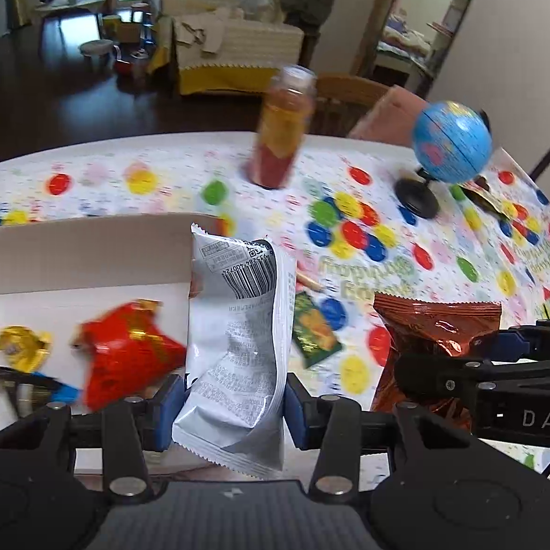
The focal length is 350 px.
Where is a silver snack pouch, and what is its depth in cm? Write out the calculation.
Position in the image: (240, 352)
Edges: (225, 467), (248, 241)
Span in pixels = √((248 - 225)² + (467 - 241)²) = 227 px
Real span ≈ 10.0 cm
Depth = focal length · real span / span in pixels = 350 · 10.0 / 227 = 15.4 cm
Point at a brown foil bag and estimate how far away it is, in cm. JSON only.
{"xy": [430, 343], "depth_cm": 15.2}
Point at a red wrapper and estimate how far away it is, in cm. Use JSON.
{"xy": [127, 352], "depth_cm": 28.6}
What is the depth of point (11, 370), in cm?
23.3
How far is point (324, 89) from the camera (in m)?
0.775
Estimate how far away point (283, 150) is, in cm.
44.5
